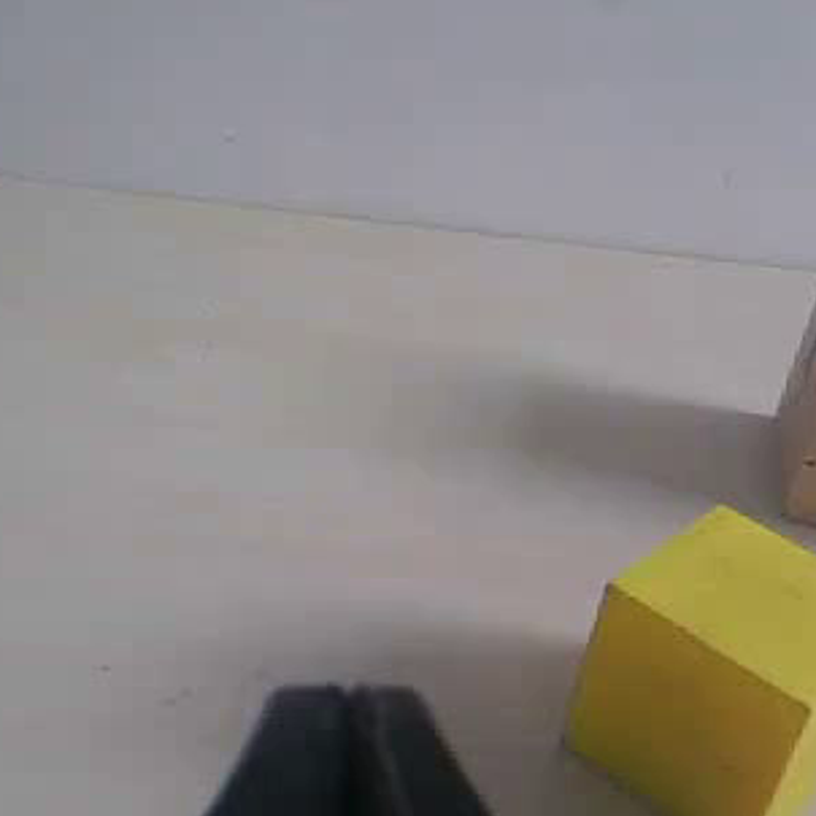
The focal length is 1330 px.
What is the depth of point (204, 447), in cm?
48.7
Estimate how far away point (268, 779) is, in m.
0.096
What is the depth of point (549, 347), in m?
0.587
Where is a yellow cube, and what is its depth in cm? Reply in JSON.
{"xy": [733, 682], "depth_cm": 33.1}
